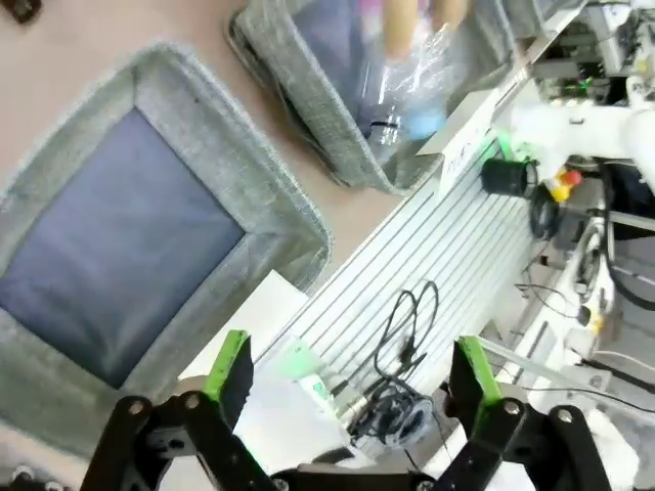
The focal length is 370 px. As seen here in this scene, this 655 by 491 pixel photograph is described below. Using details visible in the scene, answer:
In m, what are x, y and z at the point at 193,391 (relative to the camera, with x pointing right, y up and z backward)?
(-0.039, -0.041, -0.099)

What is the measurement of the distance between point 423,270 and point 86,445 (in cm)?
62.2

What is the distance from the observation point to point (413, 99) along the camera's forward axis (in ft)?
1.330

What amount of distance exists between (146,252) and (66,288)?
86 millimetres

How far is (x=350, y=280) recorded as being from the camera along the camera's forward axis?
623 mm

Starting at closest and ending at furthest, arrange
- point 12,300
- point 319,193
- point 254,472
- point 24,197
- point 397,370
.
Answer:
point 254,472 < point 24,197 < point 12,300 < point 319,193 < point 397,370

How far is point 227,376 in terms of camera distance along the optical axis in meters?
0.109

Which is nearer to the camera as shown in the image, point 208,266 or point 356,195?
point 208,266

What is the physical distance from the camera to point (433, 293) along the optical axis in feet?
2.404

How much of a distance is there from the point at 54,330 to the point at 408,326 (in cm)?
60.9

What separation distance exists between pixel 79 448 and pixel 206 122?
29.5cm

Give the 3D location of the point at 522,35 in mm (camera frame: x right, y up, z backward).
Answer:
(296, 328, -441)

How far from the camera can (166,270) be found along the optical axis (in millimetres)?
322

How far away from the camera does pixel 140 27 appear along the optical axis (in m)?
0.257

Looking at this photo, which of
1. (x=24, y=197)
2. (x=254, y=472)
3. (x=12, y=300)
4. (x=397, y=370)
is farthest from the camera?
(x=397, y=370)

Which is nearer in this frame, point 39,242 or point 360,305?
point 39,242

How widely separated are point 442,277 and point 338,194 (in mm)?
424

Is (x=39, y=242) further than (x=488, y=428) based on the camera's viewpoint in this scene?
Yes

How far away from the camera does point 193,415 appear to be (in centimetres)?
8.9

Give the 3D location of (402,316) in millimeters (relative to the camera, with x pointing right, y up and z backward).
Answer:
(145, -126, -697)

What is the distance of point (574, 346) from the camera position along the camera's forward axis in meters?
0.908

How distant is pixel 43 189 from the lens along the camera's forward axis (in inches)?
8.22

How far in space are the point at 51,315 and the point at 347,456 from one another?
1.230ft
